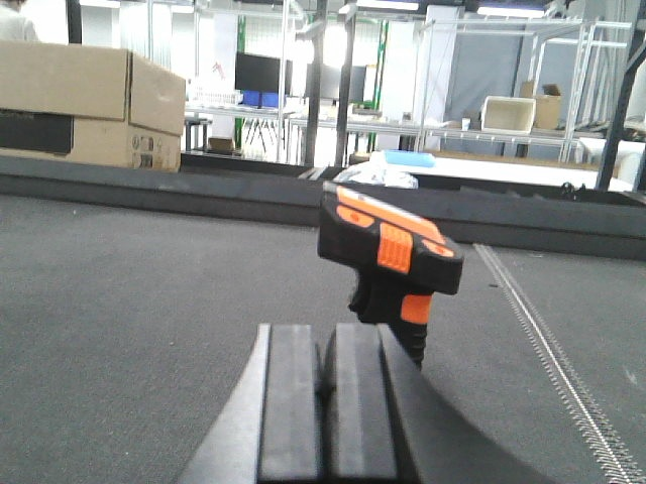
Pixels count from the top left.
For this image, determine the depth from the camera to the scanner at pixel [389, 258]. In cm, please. ~30 cm
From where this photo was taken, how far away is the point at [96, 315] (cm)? ~53 cm
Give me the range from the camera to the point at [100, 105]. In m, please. ~0.96 m
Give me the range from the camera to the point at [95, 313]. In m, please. ~0.54 m
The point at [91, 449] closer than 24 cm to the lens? No
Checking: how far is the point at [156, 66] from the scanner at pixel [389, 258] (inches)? ~37 in
